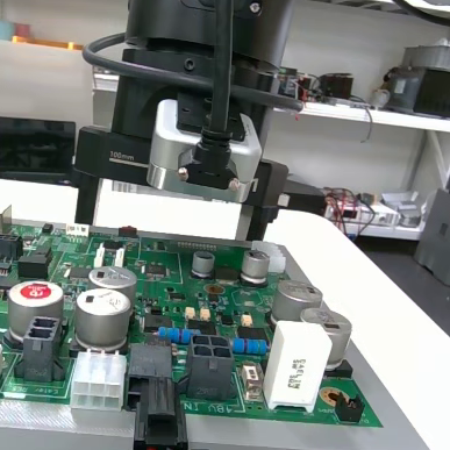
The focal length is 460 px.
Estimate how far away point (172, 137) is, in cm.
16.2
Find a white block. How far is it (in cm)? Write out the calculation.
Location: (297, 362)
Edge pixels: (287, 405), (306, 325)
Span in the image = sqrt((306 - 287)^2 + (405 - 325)^2) = 82 px
True span ≈ 2.5 cm
Depth = focal length * true span / span in the image = 460 * 2.5 / 82 = 14.0 cm
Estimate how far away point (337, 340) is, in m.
0.154
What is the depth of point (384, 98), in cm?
271.5
